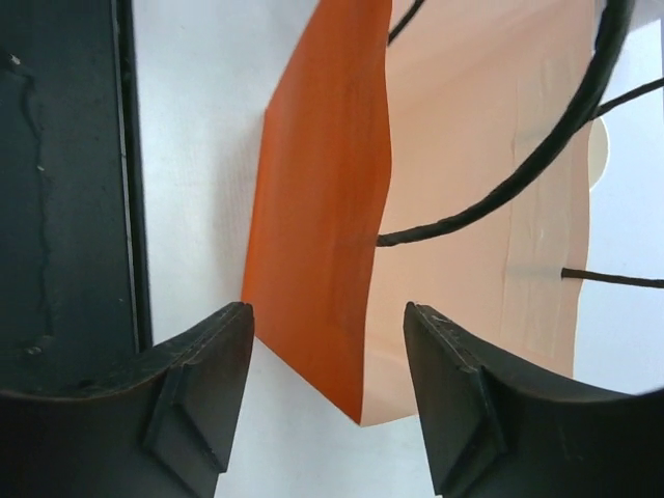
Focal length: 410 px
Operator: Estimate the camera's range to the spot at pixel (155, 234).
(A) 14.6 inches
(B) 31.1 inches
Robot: (A)
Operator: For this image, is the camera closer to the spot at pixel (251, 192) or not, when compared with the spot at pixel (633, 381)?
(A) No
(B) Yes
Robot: (B)
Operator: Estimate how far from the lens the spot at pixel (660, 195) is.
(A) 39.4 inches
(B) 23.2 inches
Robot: (B)
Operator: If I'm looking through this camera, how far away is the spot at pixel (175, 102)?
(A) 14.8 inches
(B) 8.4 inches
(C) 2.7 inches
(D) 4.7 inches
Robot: (A)
